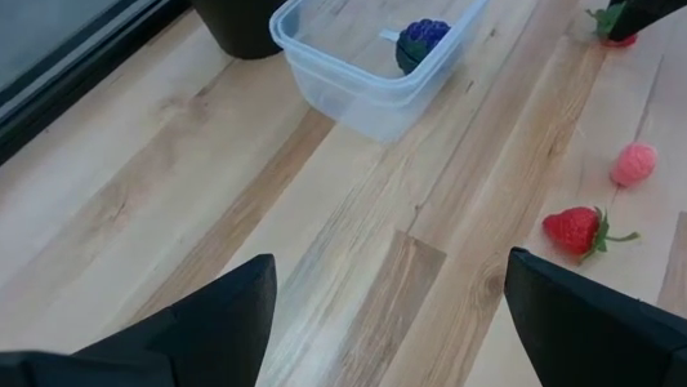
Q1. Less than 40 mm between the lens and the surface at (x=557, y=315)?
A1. no

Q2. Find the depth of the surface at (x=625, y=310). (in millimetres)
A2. 70 mm

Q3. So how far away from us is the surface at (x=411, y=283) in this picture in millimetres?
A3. 282 mm

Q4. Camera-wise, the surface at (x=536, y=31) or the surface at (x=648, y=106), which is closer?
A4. the surface at (x=648, y=106)

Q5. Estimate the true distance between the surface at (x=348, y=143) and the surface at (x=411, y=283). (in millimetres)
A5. 127 mm

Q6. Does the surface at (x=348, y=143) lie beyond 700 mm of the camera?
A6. no

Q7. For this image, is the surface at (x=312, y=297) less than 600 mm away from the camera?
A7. yes

